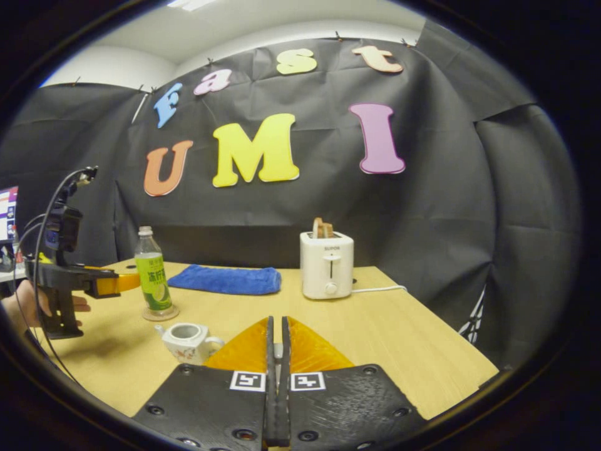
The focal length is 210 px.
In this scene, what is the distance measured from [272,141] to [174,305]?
2.240ft

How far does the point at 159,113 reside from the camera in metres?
0.79

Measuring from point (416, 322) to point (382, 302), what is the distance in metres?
0.12

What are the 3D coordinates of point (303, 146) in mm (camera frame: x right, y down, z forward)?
(17, -315, 654)

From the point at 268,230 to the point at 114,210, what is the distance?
1.00m

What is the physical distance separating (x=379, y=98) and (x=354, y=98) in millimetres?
100

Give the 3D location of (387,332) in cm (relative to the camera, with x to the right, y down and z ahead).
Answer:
(16.3, 21.4, 28.5)

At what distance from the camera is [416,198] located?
1.899 feet

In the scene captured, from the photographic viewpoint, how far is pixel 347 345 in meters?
0.26

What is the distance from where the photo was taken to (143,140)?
0.79 metres

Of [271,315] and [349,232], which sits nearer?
[271,315]

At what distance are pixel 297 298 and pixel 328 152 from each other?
1.723 feet

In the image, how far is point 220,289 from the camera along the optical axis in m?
0.49

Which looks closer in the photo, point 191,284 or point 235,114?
point 191,284

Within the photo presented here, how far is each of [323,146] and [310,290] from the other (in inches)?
20.52

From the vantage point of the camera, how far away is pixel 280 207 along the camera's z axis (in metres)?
0.68

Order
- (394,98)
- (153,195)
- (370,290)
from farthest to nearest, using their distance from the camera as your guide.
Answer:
1. (153,195)
2. (394,98)
3. (370,290)

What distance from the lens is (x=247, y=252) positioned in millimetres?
712

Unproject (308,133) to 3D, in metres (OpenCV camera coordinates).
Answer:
(0.035, -0.374, 0.646)

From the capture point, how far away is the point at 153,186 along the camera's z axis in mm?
773

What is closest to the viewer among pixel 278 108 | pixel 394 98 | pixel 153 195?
pixel 394 98

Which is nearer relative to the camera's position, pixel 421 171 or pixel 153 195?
pixel 421 171

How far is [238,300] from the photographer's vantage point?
0.45m
